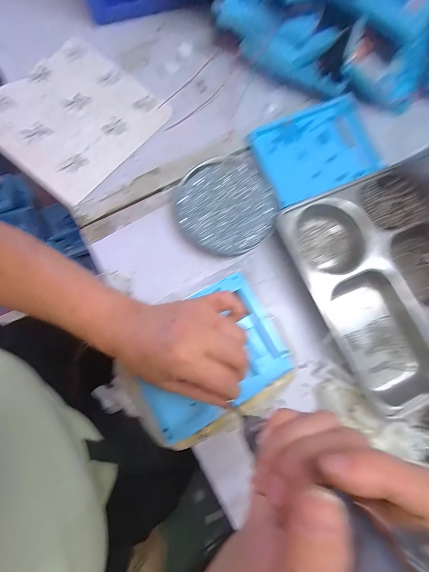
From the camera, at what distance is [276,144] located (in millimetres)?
436

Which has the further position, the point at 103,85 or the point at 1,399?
the point at 103,85

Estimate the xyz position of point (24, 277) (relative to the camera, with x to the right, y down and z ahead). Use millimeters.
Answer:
(-180, -8, 285)

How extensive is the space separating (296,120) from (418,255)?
25.9cm

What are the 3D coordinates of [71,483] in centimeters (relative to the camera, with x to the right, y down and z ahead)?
(-12.2, 16.9, 25.7)

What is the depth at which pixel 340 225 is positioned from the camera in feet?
1.374

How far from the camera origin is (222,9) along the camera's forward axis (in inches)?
16.32

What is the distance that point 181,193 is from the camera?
411 mm

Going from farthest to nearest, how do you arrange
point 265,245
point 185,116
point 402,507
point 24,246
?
point 185,116, point 265,245, point 24,246, point 402,507

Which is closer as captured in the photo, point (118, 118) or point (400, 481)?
point (400, 481)

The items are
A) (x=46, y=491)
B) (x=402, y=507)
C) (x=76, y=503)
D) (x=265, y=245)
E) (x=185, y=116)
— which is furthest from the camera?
(x=185, y=116)

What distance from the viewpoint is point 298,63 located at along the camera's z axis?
1.408ft

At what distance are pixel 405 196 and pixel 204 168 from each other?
273 millimetres

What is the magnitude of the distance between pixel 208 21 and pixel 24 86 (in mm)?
299

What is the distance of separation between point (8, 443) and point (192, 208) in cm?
31.5

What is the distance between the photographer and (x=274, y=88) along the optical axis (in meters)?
0.448

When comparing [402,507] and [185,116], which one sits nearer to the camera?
[402,507]

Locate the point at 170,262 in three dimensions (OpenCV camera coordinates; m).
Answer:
(-0.060, -0.032, 0.403)

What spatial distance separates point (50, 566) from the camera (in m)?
0.199

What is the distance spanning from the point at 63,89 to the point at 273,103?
312mm

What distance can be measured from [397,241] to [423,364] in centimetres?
16.7

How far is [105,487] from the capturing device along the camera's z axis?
36.7 centimetres

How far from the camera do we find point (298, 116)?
0.440 metres
